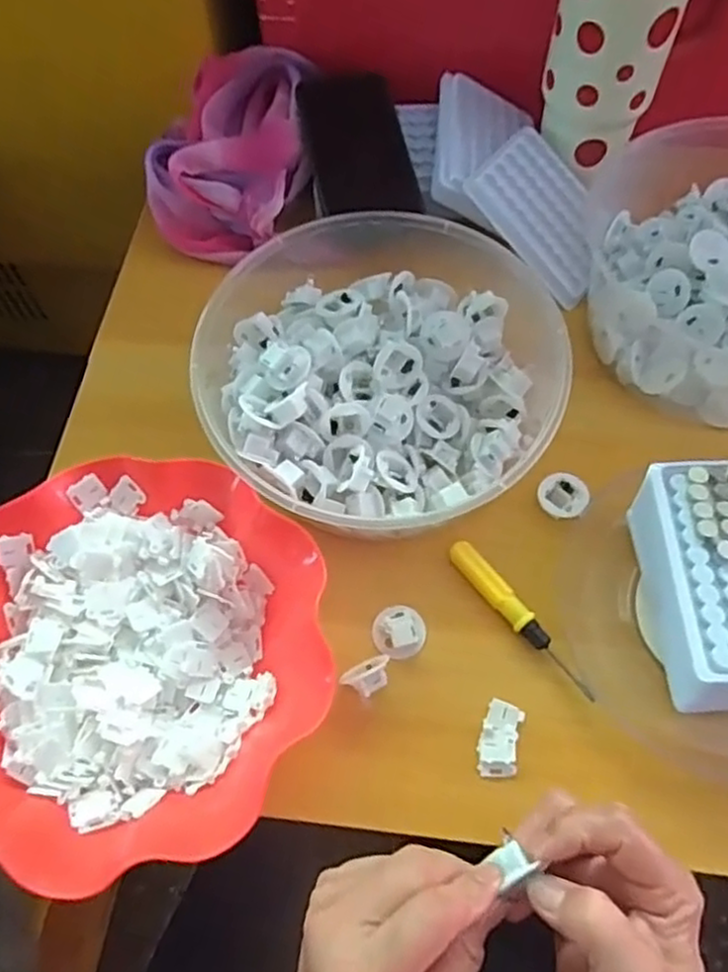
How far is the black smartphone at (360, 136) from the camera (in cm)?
56.5
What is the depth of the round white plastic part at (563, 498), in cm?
46.4
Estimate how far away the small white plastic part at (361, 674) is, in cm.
41.3
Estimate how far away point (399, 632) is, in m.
0.42
